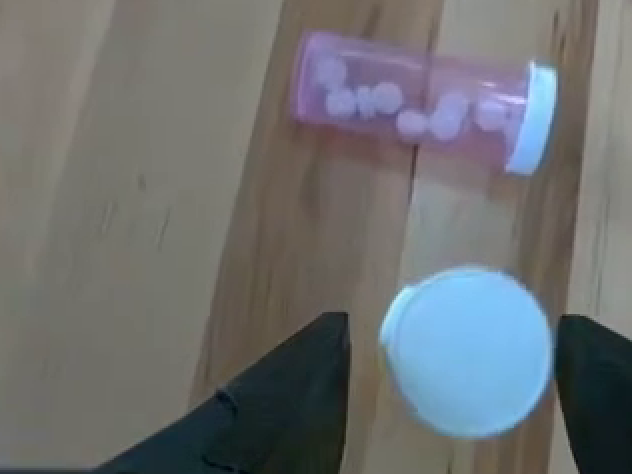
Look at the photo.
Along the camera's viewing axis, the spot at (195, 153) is one hundred seventy-five millimetres out.
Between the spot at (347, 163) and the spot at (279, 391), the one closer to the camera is the spot at (279, 391).
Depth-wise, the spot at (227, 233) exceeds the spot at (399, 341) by sixty-eight millimetres.
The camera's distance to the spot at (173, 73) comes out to one hundred eighty millimetres.
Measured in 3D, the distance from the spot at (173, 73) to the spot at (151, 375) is seventy-nine millimetres.
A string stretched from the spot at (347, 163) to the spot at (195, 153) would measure forty millimetres.
